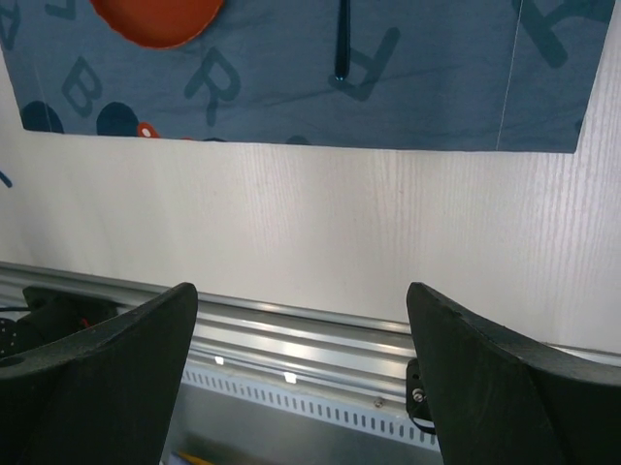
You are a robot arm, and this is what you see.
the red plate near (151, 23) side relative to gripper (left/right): Left
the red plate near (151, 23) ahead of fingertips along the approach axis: 11.3 in
